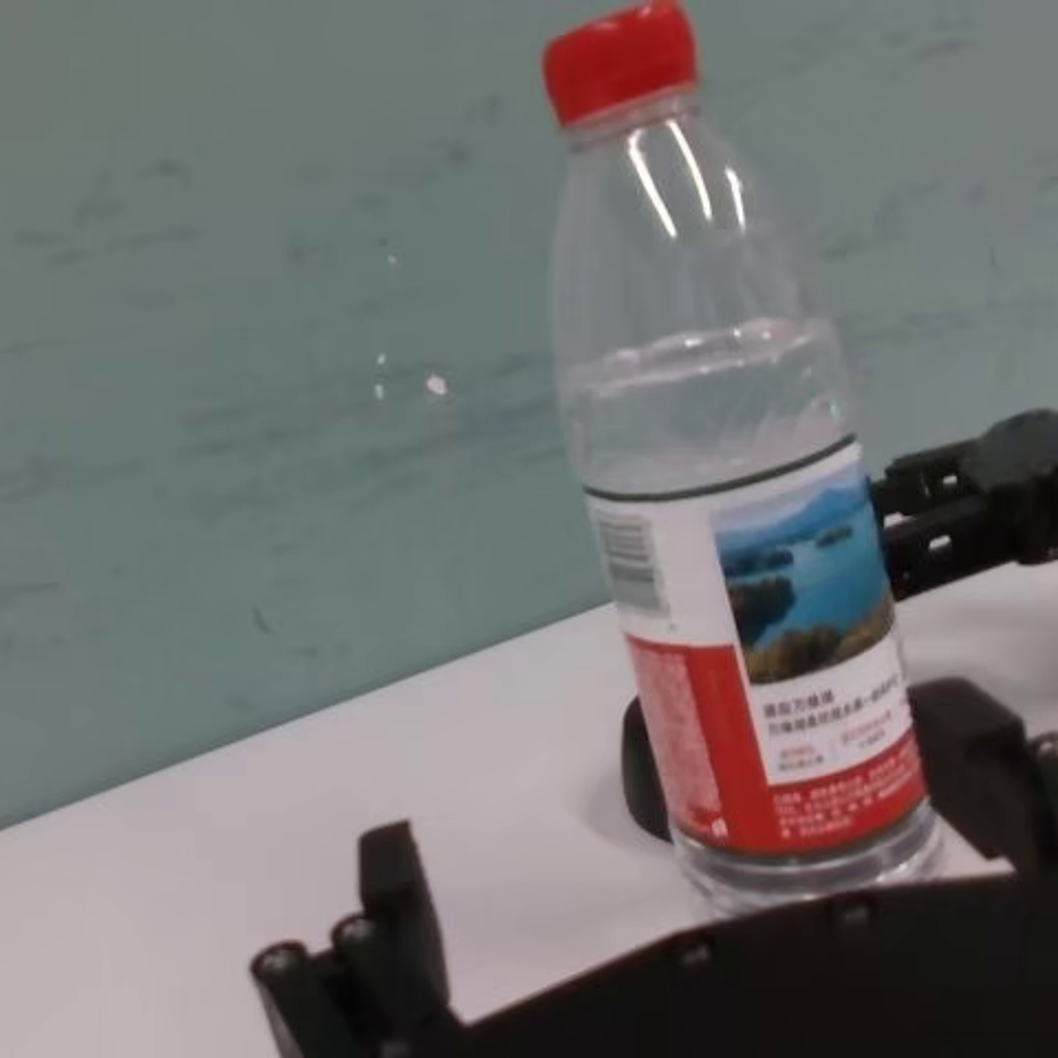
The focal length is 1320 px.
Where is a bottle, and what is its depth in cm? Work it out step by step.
Pixel: (697, 358)
Edges: (584, 482), (851, 427)
Size in the image = sqrt((851 - 584)^2 + (482 - 427)^2) = 273 px
Physical size ≈ 5.9 cm
Depth = focal length * physical size / size in the image = 1320 * 5.9 / 273 = 28.5 cm
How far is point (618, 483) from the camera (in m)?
0.30
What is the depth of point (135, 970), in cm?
41.4
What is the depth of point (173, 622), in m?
0.56
